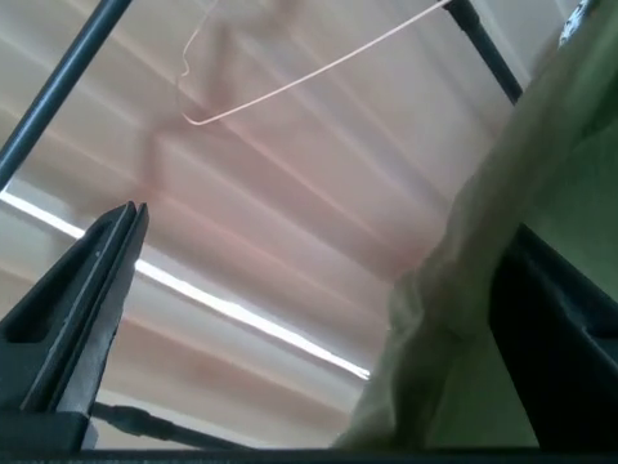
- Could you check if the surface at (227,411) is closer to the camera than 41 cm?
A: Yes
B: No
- B
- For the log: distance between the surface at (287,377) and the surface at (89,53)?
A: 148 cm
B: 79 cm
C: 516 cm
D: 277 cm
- B
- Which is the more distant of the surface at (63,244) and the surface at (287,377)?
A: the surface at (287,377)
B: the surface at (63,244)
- A
